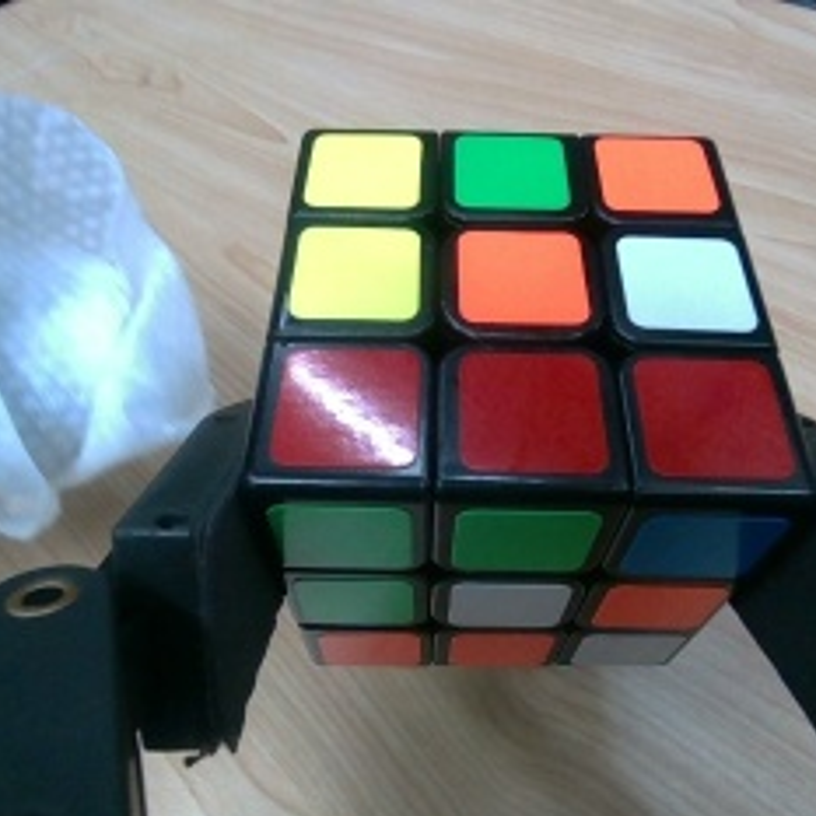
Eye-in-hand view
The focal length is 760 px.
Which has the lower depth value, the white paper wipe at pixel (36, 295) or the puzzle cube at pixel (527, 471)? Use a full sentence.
Between the white paper wipe at pixel (36, 295) and the puzzle cube at pixel (527, 471), the one more in the foreground is the puzzle cube.
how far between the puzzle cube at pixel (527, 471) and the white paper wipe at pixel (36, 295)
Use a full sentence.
The puzzle cube at pixel (527, 471) and the white paper wipe at pixel (36, 295) are 0.104 meters apart.
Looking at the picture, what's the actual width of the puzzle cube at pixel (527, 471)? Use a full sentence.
The physical width of the puzzle cube at pixel (527, 471) comes out to 0.050 meters.
